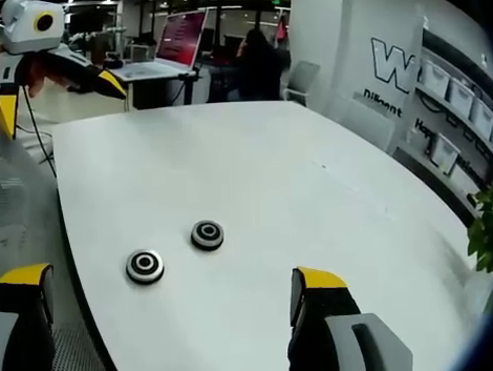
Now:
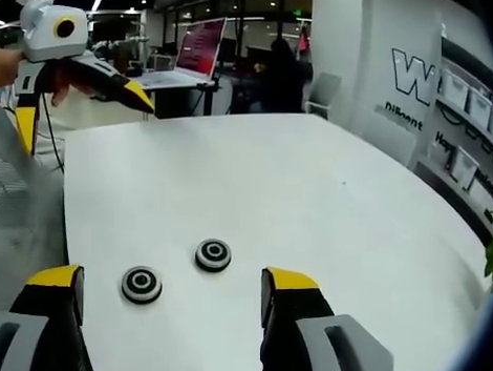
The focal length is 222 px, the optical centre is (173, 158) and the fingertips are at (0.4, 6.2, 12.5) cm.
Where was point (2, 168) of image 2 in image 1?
out of view
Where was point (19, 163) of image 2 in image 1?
[12, 159]
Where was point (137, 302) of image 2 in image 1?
[141, 282]
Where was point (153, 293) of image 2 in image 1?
[156, 274]
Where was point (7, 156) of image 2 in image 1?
[1, 153]
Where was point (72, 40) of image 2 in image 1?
[51, 33]
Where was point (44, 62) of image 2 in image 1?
[23, 54]
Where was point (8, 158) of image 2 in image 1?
[2, 155]
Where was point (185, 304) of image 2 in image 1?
[183, 283]
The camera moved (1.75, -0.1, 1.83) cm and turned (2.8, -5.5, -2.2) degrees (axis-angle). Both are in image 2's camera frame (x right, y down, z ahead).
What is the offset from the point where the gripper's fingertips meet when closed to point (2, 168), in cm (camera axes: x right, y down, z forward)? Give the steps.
Same point in image 1: out of view, so can't triangulate
Depth ≈ 22.8 cm
Right of the camera ≈ -22.5 cm
Down from the camera ≈ 1.4 cm
From the fingertips = (right, down, depth) - fingertips = (-22.5, 1.4, 22.8) - (0.4, 6.2, 12.5) = (-22.9, -4.8, 10.3) cm
Is that point where the fingertips would close? no
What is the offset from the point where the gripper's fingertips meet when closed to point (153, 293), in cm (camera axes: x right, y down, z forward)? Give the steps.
Same point in image 1: (156, 274)
Lens distortion: large, but it mostly cancels out here
Without the rotation = (156, 274) rotated by (-2.8, 5.5, 2.2) degrees = (172, 287)
Disparity in x = 172 - 153 = 19 px
Pixels from centre = 172 - 173 = -1 px
Depth = (focal length × move right - pixels from centre × move ahead) / disparity = (222 × 1.75 - (-1) × 1.83) / 19 = (388.5 - (-1.83)) / 19 = 390.33 / 19 = 20.5 cm
Right of the camera ≈ -2.2 cm
Down from the camera ≈ 14.4 cm
From the fingertips = (right, down, depth) - fingertips = (-2.2, 14.4, 20.5) - (0.4, 6.2, 12.5) = (-2.6, 8.2, 8.0) cm
Is that point where the fingertips would close? no
